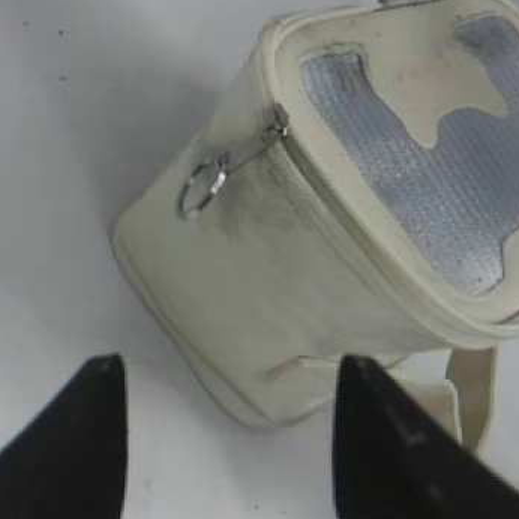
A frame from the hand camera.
(1) Ignoring left-right and up-down, how far ahead of the fingers along the gripper's pointing direction is the zipper @ column 293, row 183?
(A) 236 mm
(B) 147 mm
Solution: B
(2) Estimate how far the zipper @ column 293, row 183 sits to the left or right of the gripper tips.
(A) right: 25 mm
(B) left: 25 mm
Solution: A
